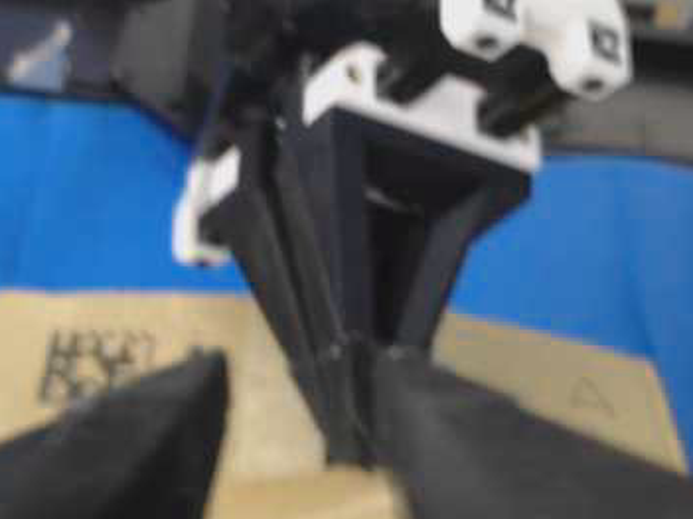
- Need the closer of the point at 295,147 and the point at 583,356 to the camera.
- The point at 295,147, by the look of it.
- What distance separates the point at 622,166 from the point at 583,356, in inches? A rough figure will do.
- Somewhere around 13 in.
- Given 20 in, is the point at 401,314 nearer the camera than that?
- yes
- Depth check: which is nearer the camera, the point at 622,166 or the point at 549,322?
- The point at 549,322 is closer.
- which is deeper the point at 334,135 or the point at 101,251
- That would be the point at 101,251.
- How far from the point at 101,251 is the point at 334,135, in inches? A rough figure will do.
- About 12 in.
